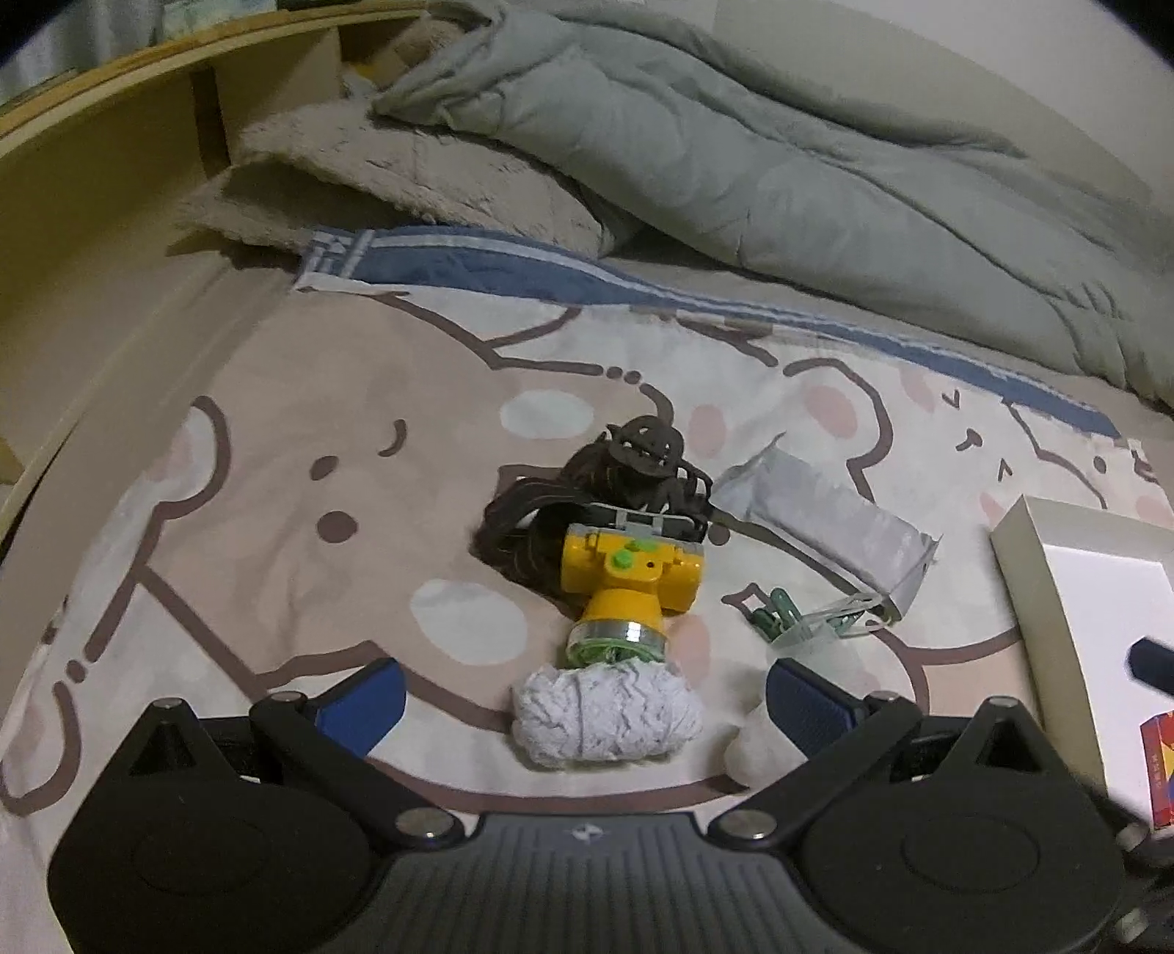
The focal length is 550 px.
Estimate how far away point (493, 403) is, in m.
0.378
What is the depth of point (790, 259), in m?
0.526
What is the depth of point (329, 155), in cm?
38.8
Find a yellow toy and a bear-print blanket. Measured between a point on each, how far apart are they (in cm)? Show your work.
Yellow toy: pixel (633, 571), depth ~ 26.3 cm
Bear-print blanket: pixel (295, 541), depth ~ 28.2 cm
Offset in the image plane ~ 18.9 cm
Depth offset = 28.2 - 26.3 = 1.9 cm
Total distance = sqrt(offset in the image plane**2 + depth offset**2) = sqrt(18.9**2 + 1.9**2) = 19.0 cm
